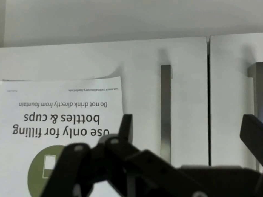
- Which is closest to the camera between the handle at (165, 107) and the spot at (126, 136)?
Options: the spot at (126, 136) | the handle at (165, 107)
- the spot at (126, 136)
- How far off is the spot at (132, 96) from whoever took this picture?
Options: 28 cm | 18 cm
- 28 cm
- Estimate the distance from the camera to the spot at (202, 151).
Options: 25 cm | 11 cm
- 25 cm
- How far off is the spot at (60, 38) from whoever took this picture?
Options: 103 cm | 69 cm
- 69 cm
- Measure how far the spot at (202, 151) and the handle at (165, 107) are from each other.
Options: 5 cm | 8 cm
- 8 cm
